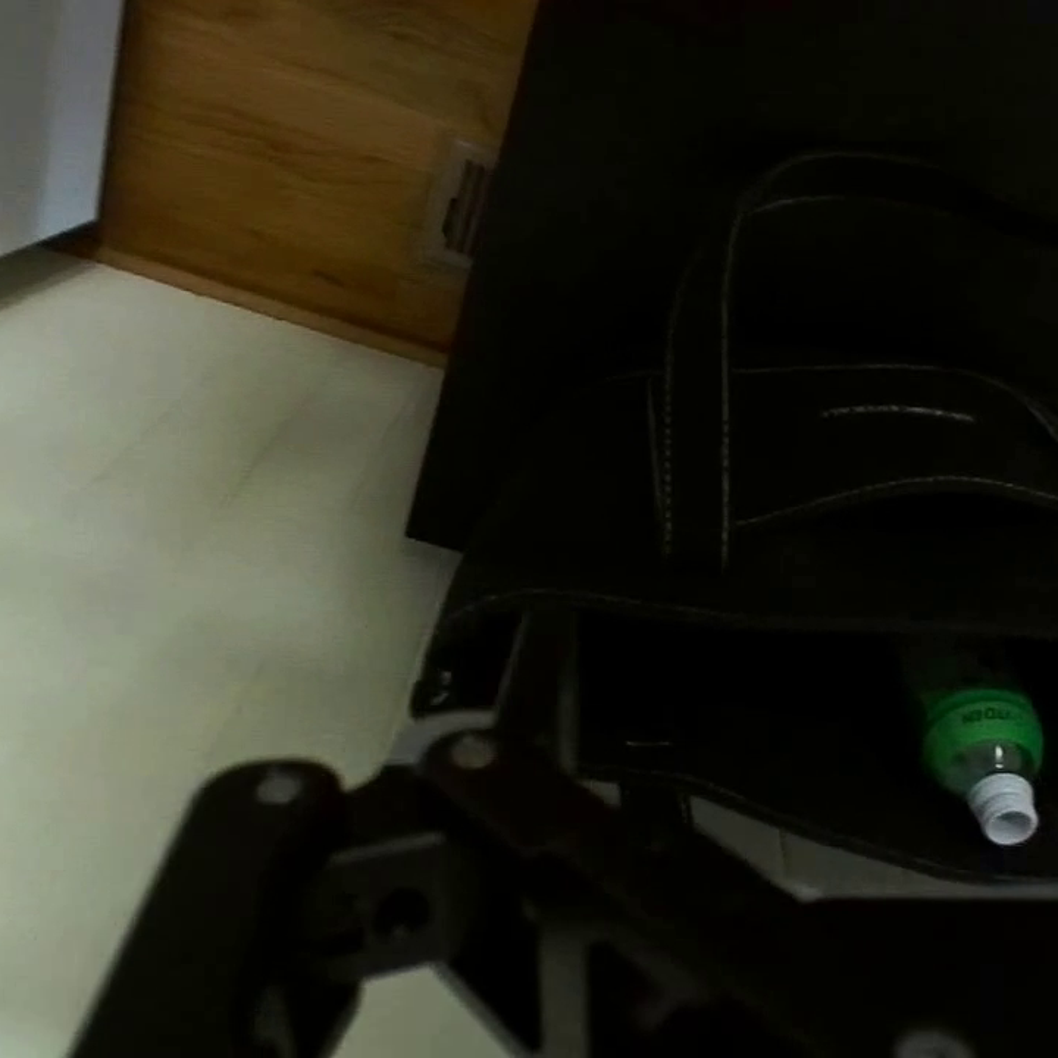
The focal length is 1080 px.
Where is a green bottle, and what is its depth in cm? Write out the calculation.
Pixel: (985, 732)
Edge pixels: (922, 754), (1043, 729)
Size in pixels = √((1043 − 922)² + (754 − 729)²) = 124 px
True size ≈ 6.4 cm
Distance from the camera = focal length × true size ÷ size in pixels = 1080 × 6.4 ÷ 124 = 55.7 cm
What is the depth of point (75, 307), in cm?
103.6
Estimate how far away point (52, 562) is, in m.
0.703
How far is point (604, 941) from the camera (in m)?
0.089
